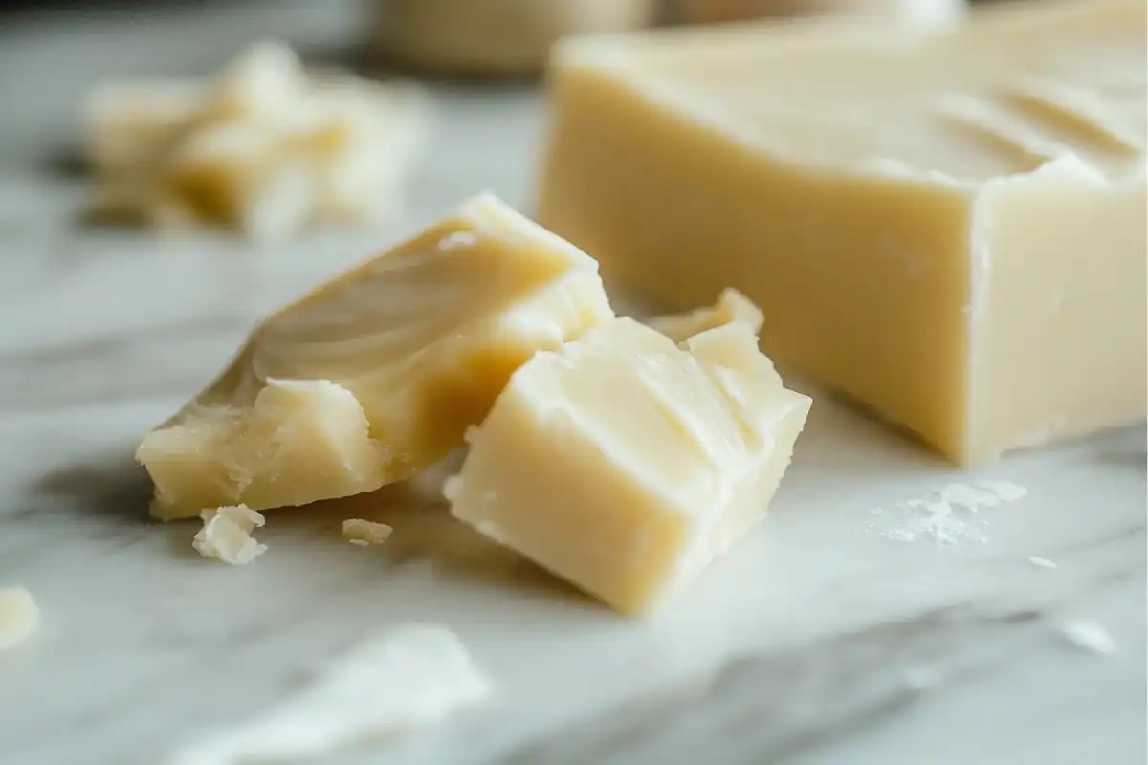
Prompt: How long is the pale yellow fudge seen at x=378, y=367 physically?
Response: approx. 5.0 cm

Prompt: How far away does the pale yellow fudge seen at x=378, y=367 sit from the point where this was shot?
Response: approx. 21.0 cm

